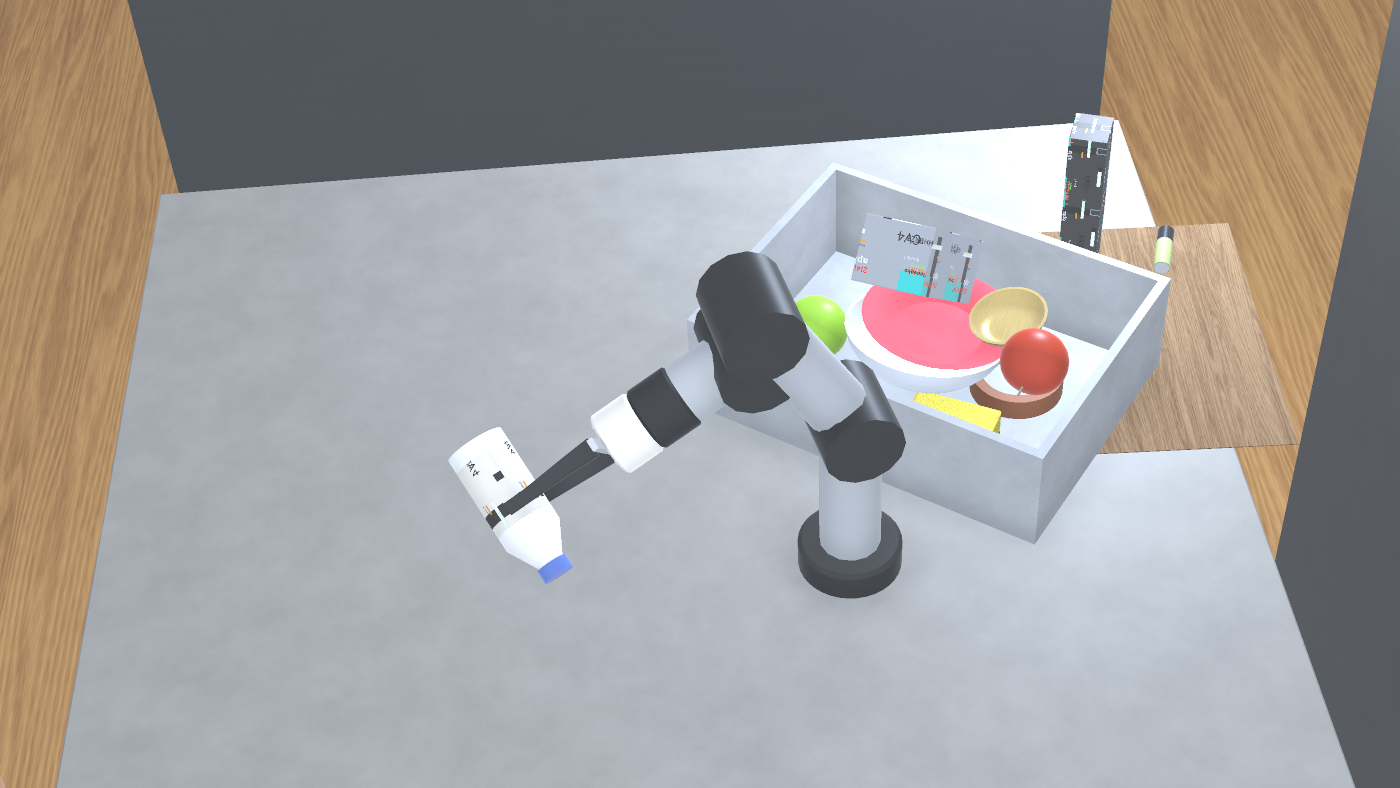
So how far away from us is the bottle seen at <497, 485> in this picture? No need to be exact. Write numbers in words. six feet
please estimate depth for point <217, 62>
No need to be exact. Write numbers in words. nine feet
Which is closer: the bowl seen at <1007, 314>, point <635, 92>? the bowl seen at <1007, 314>
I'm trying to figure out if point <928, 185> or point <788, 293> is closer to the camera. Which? point <788, 293>
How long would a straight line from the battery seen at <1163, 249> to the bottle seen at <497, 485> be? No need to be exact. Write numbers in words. three feet
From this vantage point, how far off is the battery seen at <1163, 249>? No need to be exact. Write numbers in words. eight feet
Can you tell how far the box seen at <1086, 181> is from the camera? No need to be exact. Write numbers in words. eight feet
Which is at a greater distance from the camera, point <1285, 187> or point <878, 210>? point <1285, 187>
